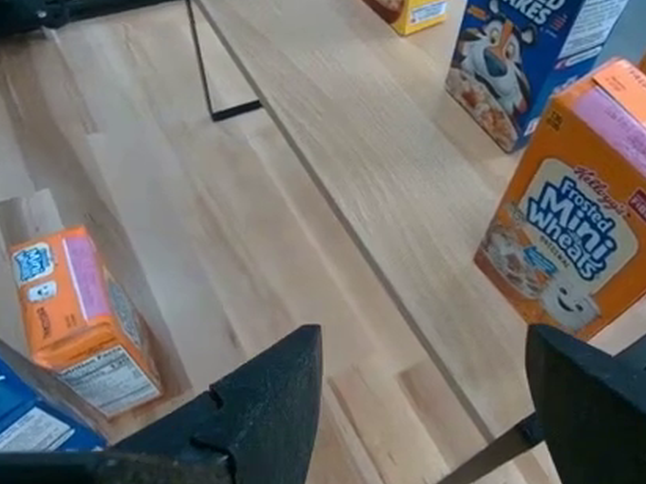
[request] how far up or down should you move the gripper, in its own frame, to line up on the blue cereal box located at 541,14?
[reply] Nudge it 8.0 centimetres up.
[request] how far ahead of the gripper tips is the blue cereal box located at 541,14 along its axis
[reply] 19.2 centimetres more.
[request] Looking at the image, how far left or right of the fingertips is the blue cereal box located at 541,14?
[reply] Roughly 7.1 centimetres right.
